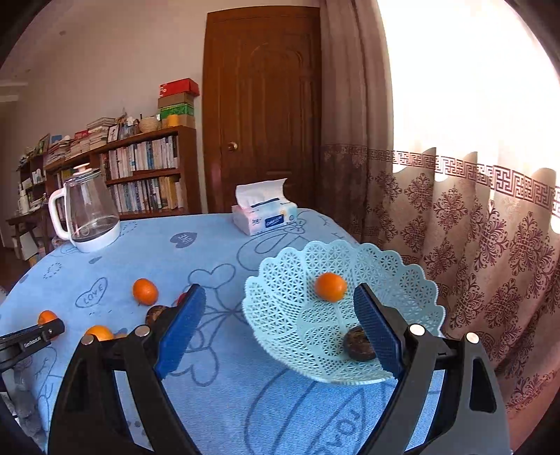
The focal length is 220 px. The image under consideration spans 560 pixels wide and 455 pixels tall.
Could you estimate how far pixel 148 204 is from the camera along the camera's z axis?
1.286 m

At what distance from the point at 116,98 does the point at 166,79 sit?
44.0 centimetres

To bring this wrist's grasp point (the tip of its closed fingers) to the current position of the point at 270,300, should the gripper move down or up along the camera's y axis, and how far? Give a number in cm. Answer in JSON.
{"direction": "down", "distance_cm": 4.6}

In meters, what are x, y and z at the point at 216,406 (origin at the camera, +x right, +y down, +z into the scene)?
(-0.054, 0.154, 0.135)

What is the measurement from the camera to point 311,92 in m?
1.220

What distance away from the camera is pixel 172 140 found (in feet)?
3.759

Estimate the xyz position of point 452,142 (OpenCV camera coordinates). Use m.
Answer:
(0.485, -0.242, 0.414)

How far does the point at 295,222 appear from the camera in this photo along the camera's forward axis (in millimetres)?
509

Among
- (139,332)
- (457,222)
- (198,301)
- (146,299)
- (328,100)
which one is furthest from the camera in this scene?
(328,100)

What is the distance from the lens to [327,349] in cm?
19.6

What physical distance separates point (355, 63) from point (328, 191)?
0.726 meters

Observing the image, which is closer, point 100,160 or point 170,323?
point 170,323

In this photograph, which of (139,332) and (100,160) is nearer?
(139,332)

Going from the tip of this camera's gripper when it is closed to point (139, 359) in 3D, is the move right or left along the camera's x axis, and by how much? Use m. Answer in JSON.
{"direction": "left", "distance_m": 0.048}

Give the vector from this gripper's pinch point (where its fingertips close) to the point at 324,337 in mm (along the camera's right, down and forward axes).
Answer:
(49, 82, 81)

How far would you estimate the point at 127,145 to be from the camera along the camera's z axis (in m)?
1.124

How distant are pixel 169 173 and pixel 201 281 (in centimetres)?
111.2

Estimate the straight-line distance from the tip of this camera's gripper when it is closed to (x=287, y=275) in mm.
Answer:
152

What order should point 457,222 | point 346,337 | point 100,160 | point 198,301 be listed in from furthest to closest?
1. point 100,160
2. point 457,222
3. point 346,337
4. point 198,301

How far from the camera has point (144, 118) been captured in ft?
3.417

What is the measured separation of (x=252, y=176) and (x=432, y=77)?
3.940ft

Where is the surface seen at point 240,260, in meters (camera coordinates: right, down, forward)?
(-0.063, 0.052, 0.361)

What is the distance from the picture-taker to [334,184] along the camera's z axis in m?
1.074

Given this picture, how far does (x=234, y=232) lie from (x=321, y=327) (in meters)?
0.305

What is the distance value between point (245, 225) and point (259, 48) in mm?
1388

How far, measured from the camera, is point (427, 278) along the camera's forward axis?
53.8cm

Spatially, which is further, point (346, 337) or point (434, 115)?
point (434, 115)
